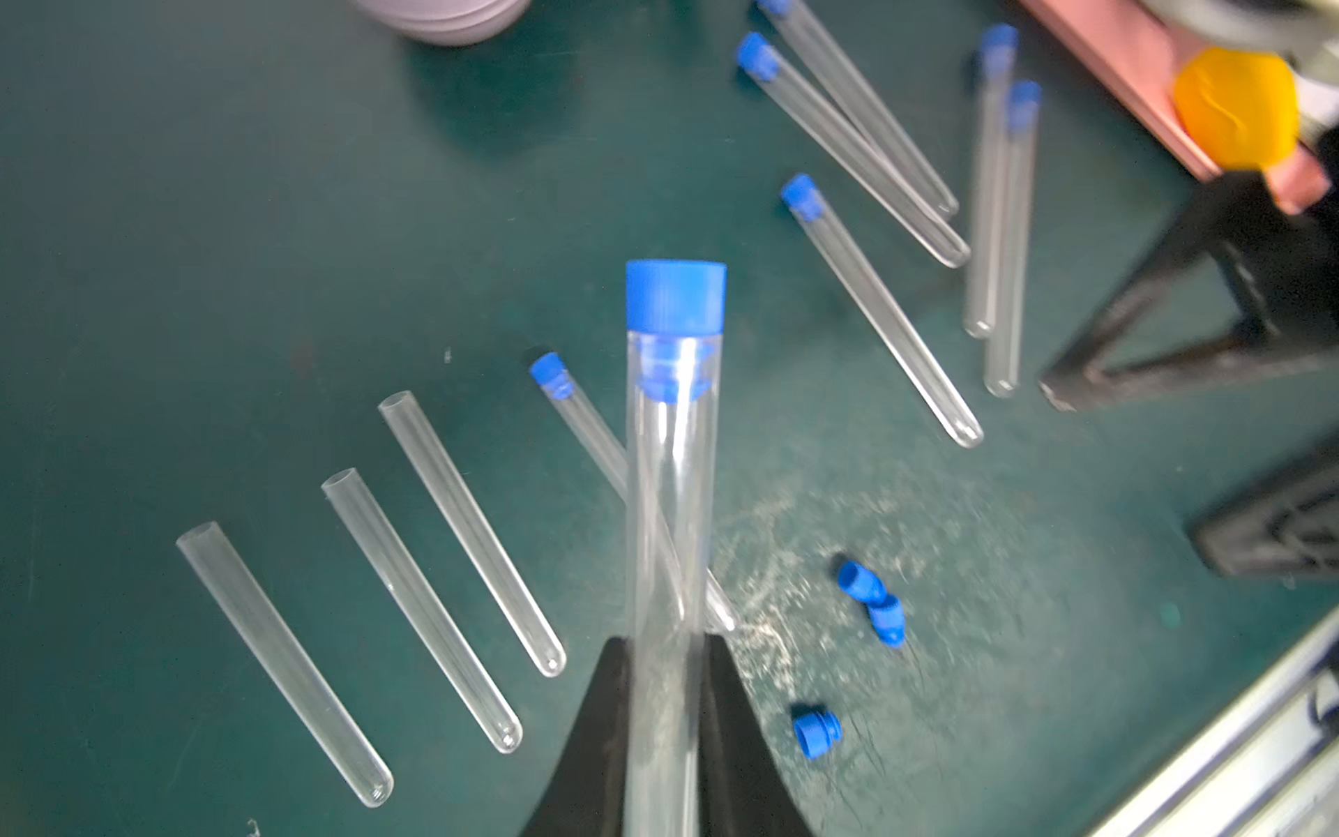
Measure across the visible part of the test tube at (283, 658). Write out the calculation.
Physical size ≈ 15.1 cm
Endpoints: (193, 529), (383, 801)
Size in the image = √((383 − 193)² + (801 − 529)²) = 332 px
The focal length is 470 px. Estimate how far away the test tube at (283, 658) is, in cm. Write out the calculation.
Depth = focal length × physical size / size in the image = 470 × 15.1 / 332 = 21.4 cm
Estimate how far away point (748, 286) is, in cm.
24.6
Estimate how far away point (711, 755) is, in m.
0.064
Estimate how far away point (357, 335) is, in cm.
23.3
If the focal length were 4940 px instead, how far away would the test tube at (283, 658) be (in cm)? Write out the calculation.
Depth = focal length × physical size / size in the image = 4940 × 15.1 / 332 = 224.7 cm
